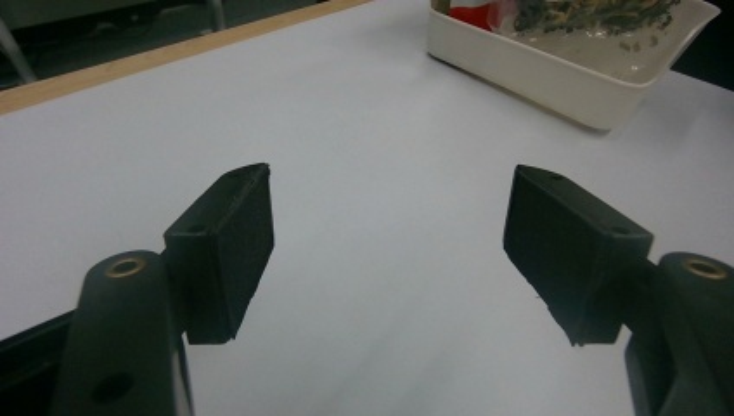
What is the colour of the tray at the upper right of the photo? Off-white
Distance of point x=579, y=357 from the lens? 19.6 cm.
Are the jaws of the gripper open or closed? Open
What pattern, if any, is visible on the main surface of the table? None; it is plain
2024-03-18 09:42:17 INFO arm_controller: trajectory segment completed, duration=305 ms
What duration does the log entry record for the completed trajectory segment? The log entry records a duration of 305 ms.
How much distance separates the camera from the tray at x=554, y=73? 33.2 cm.
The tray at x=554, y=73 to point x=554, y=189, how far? 29.5 cm.
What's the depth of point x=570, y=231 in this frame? 8.2 cm.
